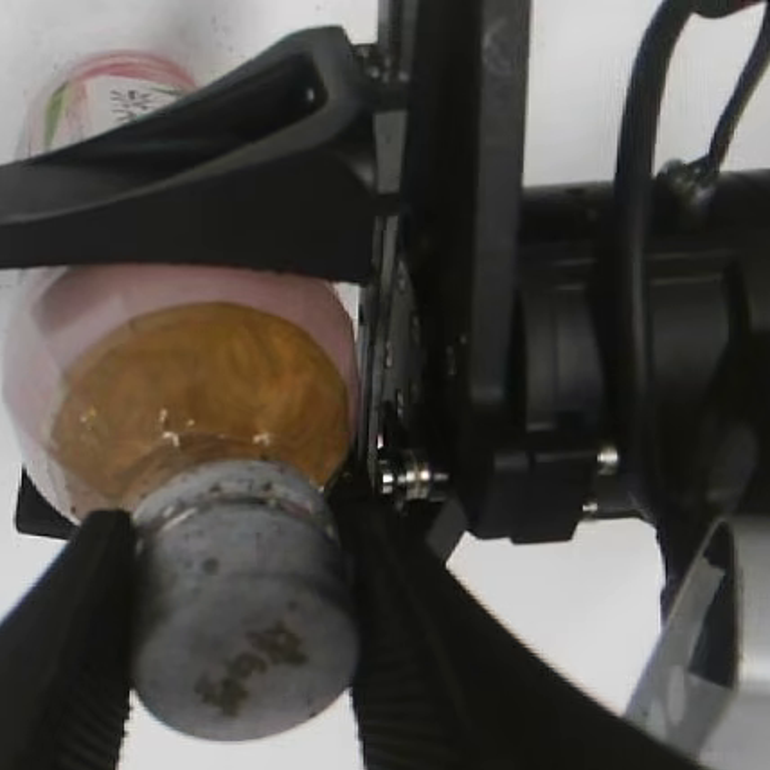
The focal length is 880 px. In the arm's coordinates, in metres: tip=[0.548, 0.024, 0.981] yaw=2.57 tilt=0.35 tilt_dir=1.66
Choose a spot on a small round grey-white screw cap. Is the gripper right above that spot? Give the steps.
Small round grey-white screw cap: at (238, 621)
Where the gripper would land: (247, 584)
Offset right in the picture: about -0.005 m
Offset up in the picture: about 0.013 m, after correcting for the viewing angle (in raw pixels, the point is below the landing spot)
Picture right, in the arm's axes = (cos(yaw), sin(yaw)) = (cos(2.57), sin(2.57)) = (-0.841, 0.541)
Picture up, in the arm's axes = (-sin(yaw), cos(yaw)) = (-0.541, -0.841)
Move = offset right * picture right + offset up * picture up = -0.005 * (-0.841, 0.541) + 0.013 * (-0.541, -0.841) = (-0.003, -0.014) m
Target = tip + move = (0.548, 0.024) + (-0.003, -0.014) = (0.545, 0.010) m
Distance to move = sqrt((-0.003)^2 + (-0.014)^2) = 0.014 m
Lined up (within 0.02 m)? 0.014 < 0.02, so yes
